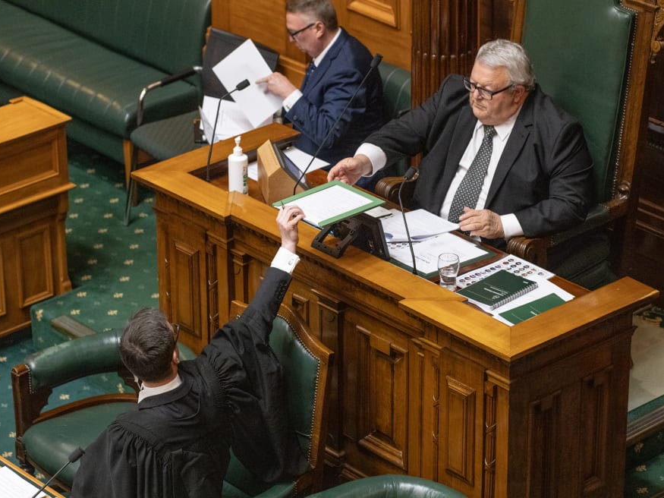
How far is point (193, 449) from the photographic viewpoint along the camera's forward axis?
670cm

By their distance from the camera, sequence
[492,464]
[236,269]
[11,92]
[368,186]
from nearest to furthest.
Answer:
[492,464], [236,269], [368,186], [11,92]

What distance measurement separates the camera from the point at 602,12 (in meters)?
8.84

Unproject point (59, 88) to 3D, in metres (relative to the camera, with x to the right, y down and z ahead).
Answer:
(-1.50, -0.88, 13.78)

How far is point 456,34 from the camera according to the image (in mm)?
9794

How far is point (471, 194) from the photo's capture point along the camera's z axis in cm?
896

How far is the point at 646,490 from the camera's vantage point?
27.6 feet

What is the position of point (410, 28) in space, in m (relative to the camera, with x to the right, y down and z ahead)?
(0.35, -0.98, 11.17)

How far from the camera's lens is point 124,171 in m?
14.1

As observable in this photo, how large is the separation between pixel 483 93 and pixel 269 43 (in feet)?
15.0

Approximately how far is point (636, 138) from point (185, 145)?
12.6ft

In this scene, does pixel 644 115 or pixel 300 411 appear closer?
pixel 300 411

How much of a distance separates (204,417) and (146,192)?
6680 mm

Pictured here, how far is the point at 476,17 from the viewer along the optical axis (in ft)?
32.3

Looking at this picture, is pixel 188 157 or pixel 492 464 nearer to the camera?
pixel 492 464

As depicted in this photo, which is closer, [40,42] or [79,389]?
[79,389]

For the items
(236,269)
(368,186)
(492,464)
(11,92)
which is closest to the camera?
(492,464)

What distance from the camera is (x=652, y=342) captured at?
394 inches

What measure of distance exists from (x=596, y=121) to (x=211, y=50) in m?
3.96

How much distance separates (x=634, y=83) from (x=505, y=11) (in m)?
1.88

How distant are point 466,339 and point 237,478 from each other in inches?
42.3

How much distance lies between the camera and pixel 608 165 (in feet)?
29.8

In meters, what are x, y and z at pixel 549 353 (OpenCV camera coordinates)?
(0.60, 0.29, 6.93)
